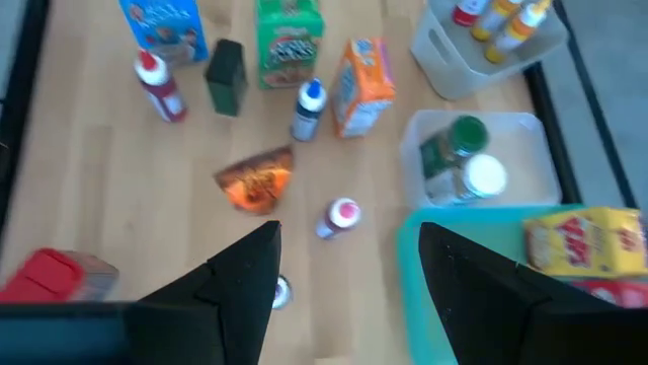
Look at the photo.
Would someone who claims the red container near (x=59, y=275) lies left of the image centre be mistaken? Answer: no
Someone who gets it wrong says the orange taco mix packet near (x=253, y=181) is on which side of the gripper in the camera view, left or right? Answer: right
